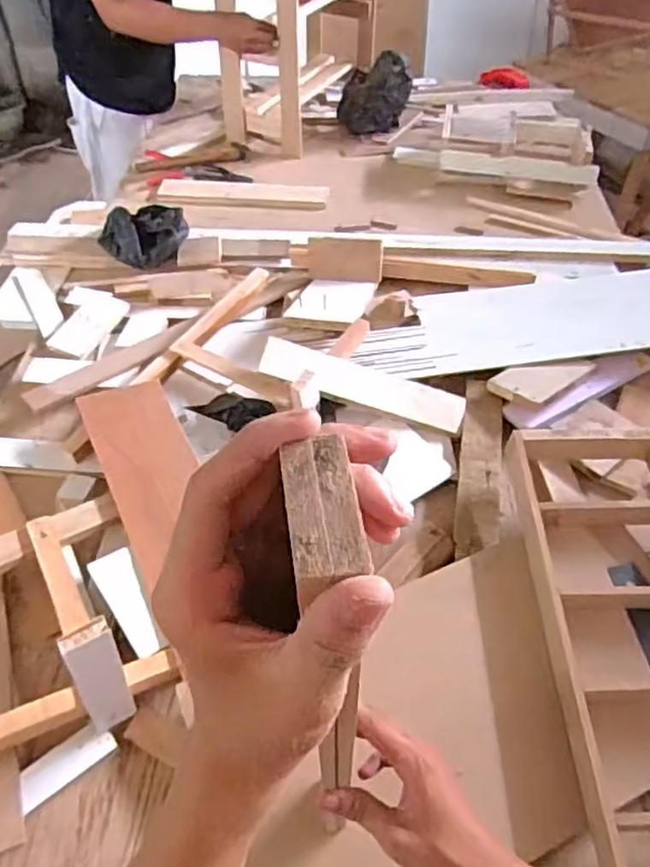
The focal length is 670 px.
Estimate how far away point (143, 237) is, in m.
1.344
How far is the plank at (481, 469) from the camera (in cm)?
100.0
